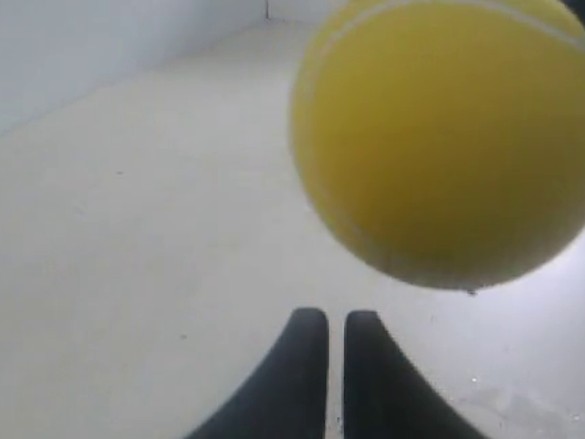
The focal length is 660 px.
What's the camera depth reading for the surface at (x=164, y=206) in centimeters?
roughly 58.8 cm
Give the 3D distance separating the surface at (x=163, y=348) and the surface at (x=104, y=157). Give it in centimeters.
roughly 31.4 cm
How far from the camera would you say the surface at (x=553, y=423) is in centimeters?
roughly 36.0 cm
